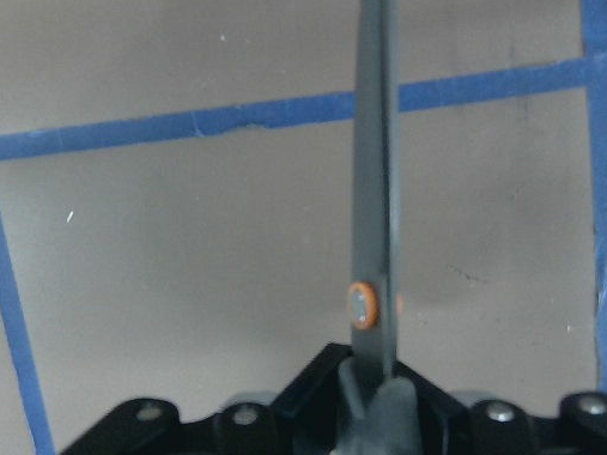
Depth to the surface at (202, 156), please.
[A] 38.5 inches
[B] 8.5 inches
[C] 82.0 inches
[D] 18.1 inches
B

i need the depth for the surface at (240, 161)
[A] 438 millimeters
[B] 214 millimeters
B

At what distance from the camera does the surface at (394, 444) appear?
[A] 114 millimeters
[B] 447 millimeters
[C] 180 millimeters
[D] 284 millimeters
A

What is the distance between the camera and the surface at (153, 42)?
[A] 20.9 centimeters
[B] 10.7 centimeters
A

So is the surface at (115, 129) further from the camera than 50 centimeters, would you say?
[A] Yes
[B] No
B

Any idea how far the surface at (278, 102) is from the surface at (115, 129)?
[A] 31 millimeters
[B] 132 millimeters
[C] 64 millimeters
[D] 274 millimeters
C

